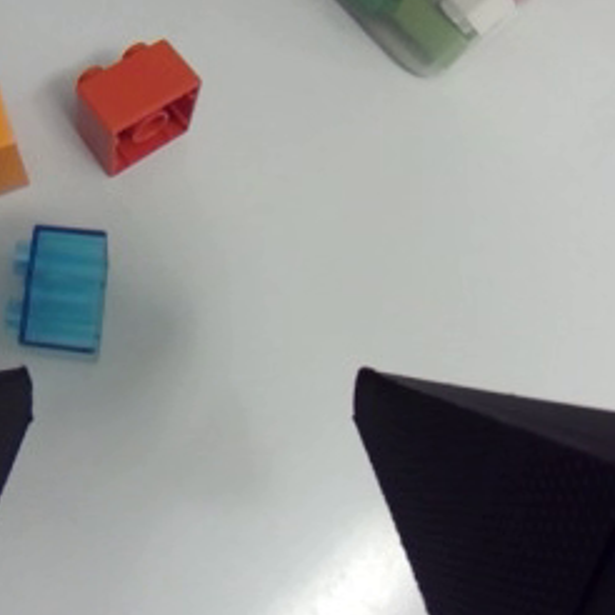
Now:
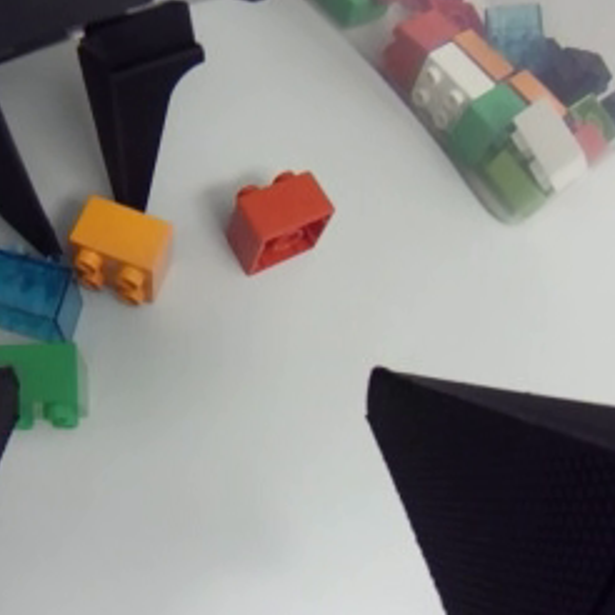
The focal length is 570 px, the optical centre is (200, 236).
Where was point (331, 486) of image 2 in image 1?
[248, 415]
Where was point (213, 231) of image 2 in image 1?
[63, 129]
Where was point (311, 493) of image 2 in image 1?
[226, 427]
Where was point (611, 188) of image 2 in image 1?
[535, 32]
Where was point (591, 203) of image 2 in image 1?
[515, 49]
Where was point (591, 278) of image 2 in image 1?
[525, 133]
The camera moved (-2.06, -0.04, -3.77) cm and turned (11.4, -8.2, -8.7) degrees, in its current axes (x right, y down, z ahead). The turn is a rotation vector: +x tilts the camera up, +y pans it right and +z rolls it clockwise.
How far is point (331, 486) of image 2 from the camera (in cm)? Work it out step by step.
Same point in image 1: (248, 415)
Lens distortion: too large to triangulate
Depth ~ 18.8 cm
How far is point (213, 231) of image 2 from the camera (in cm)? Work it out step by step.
Same point in image 1: (63, 129)
Lens distortion: small
With the camera's turn undone = (63, 129) rotated by (-11.4, 8.2, 8.7) degrees = (157, 232)
Parallax in x = 157 - 213 = -56 px
Pixels from centre = 157 - 200 = -43 px
Depth = (focal length * move right - pixels from centre * move ahead) / parallax = (570 * (-2.06) - (-43) * (-3.77)) / (-56) = (-1174.2 - 162.11) / (-56) = -1336.31 / (-56) = 23.9 cm
